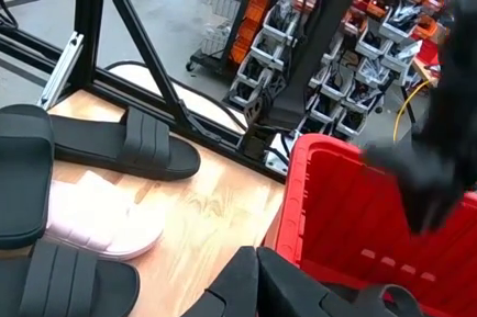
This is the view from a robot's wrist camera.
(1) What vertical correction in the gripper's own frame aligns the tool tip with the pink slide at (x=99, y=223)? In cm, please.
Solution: 12.5 cm down
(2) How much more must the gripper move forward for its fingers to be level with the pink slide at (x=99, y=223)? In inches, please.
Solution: 12.0 in
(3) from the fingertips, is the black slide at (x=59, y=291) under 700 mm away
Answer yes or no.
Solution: yes
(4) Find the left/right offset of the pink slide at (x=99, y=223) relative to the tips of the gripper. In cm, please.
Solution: 15.9 cm left
